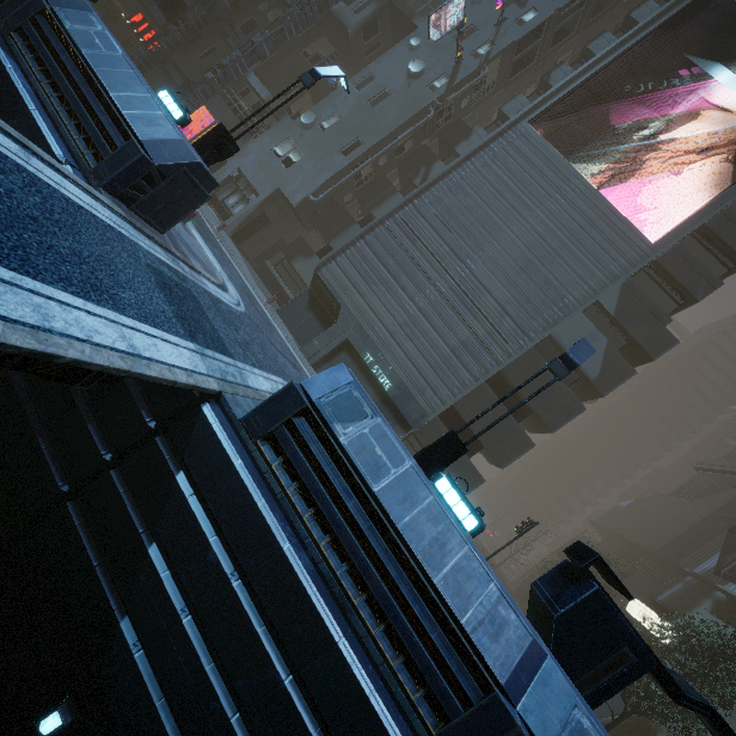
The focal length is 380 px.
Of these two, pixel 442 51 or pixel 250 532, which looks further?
pixel 442 51

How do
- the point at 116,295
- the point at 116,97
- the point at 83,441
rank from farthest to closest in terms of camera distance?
the point at 116,97 > the point at 83,441 > the point at 116,295

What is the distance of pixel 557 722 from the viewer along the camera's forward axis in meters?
5.55

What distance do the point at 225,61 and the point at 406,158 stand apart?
11.2 m

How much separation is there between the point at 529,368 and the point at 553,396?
1.73m

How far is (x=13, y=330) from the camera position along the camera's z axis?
11.3ft

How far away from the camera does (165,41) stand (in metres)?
22.2

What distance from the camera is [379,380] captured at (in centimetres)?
1729

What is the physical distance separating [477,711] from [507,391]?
52.0ft

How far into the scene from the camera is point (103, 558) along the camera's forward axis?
6271mm

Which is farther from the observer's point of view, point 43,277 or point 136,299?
point 136,299

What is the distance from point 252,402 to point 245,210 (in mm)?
17415

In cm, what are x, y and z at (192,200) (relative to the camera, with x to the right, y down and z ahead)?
(-444, -427, 966)

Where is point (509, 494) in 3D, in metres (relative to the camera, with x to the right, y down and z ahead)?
(27.75, 24.64, 75.13)

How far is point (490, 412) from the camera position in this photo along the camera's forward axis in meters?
19.2

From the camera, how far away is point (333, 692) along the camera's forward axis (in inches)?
210

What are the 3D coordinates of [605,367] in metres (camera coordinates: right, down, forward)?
(11.63, -0.04, 18.80)

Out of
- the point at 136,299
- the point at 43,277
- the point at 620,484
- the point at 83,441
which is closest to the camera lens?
the point at 43,277

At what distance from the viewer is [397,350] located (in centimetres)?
1741

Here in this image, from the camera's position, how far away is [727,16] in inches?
941

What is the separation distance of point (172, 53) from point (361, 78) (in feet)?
42.6

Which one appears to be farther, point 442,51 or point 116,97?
point 442,51

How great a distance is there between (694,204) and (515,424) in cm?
3180
